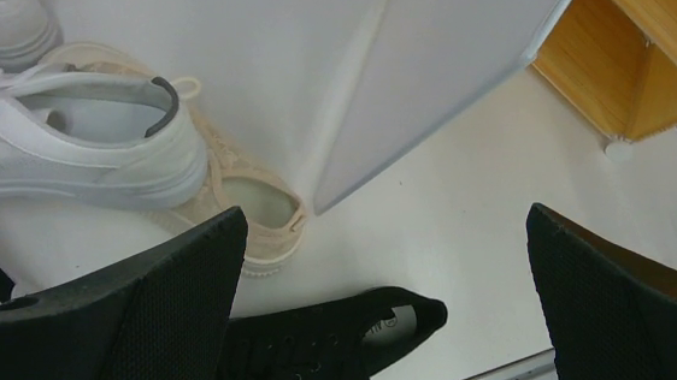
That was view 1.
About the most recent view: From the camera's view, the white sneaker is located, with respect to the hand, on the left.
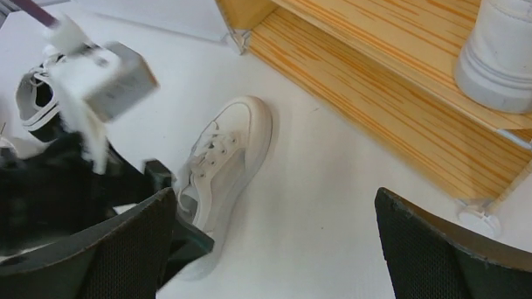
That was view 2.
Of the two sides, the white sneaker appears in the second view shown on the right.
